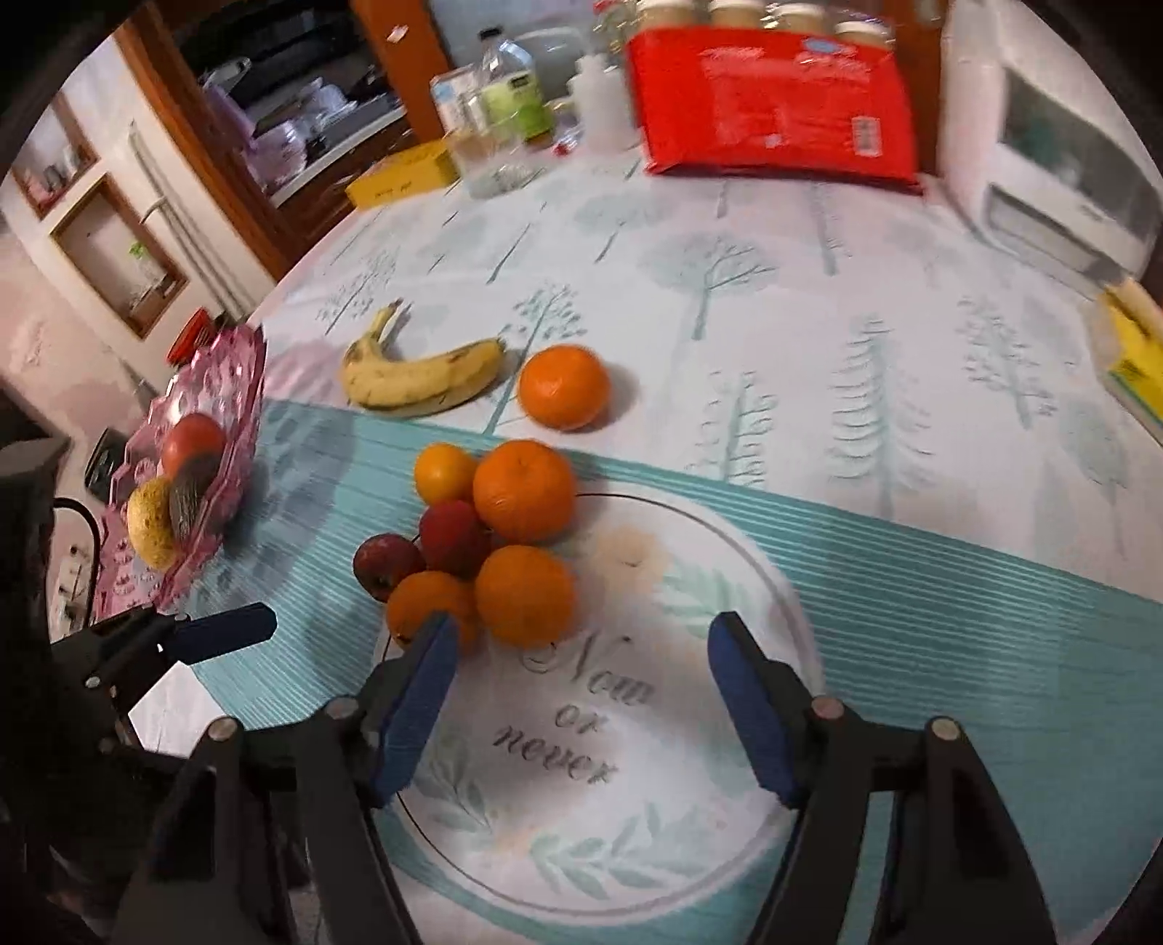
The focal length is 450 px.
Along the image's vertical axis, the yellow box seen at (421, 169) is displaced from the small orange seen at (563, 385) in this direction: up.
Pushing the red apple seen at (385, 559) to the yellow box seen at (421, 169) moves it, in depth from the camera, farther
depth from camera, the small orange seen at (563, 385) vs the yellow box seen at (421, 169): closer
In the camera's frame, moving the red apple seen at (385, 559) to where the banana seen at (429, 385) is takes 0 centimetres to the right, 9 centimetres up and 5 centimetres forward.
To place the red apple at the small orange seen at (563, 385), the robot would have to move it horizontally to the right in the image.
